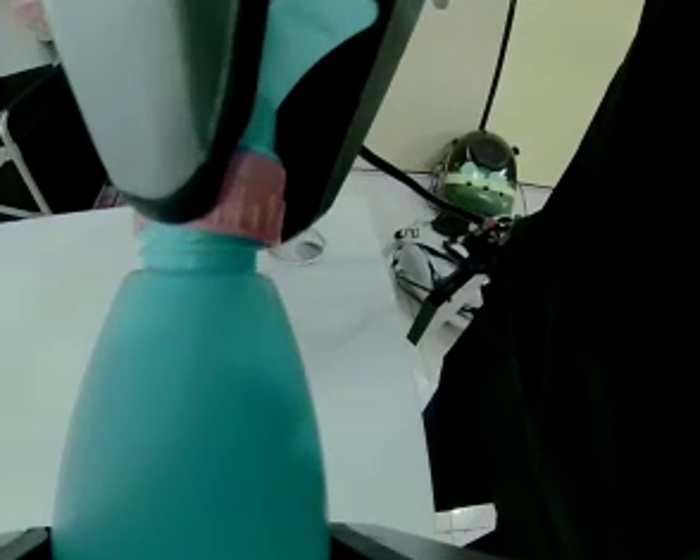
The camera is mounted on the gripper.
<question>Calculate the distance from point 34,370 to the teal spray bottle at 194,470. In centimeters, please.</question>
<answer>31.7 cm.</answer>
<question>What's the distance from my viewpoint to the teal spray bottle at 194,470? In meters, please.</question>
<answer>0.048 m.</answer>
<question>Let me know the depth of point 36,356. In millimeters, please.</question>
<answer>241 mm.</answer>
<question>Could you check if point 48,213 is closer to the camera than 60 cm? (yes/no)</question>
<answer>No.</answer>
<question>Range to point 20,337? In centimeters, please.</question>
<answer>25.0 cm.</answer>
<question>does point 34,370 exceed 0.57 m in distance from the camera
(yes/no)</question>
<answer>No.</answer>
